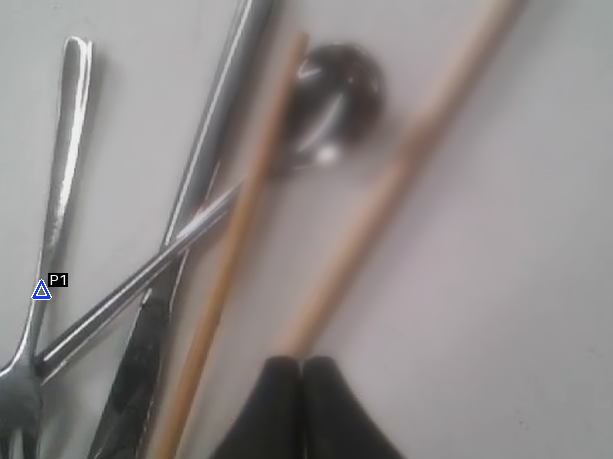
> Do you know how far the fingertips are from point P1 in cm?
13.1 cm.
